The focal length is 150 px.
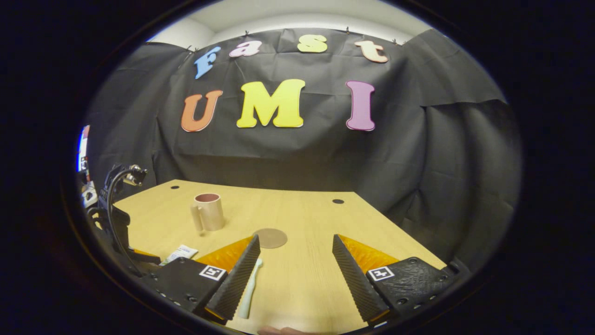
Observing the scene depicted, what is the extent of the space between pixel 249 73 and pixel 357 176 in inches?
35.18

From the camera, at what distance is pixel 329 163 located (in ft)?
2.264

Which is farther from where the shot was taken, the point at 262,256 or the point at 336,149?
the point at 336,149

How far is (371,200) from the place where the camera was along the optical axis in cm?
68.2

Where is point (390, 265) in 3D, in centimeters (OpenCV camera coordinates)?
(5.9, 6.9, 6.4)

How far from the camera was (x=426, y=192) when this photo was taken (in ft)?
1.808

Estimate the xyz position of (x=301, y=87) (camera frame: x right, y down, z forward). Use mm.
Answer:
(11, -488, 646)

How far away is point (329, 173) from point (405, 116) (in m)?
0.534

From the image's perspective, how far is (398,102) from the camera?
565mm

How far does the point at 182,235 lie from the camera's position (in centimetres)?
26.3

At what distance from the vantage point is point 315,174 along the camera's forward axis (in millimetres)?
709

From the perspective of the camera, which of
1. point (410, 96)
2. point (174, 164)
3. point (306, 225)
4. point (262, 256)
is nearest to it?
point (262, 256)

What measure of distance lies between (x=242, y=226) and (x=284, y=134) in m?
0.493

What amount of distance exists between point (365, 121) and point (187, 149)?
1.008 meters

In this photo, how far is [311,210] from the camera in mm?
505

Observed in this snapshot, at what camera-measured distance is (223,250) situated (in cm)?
9.8

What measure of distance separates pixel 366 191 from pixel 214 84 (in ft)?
3.780

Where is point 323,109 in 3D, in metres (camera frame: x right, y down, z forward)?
(0.116, -0.337, 0.643)

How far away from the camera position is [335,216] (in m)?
0.459

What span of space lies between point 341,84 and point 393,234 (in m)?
0.767

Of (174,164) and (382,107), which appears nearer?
(382,107)

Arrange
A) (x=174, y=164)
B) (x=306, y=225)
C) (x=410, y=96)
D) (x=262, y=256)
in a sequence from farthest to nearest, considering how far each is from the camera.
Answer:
(x=174, y=164) → (x=410, y=96) → (x=306, y=225) → (x=262, y=256)

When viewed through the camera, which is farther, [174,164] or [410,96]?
[174,164]
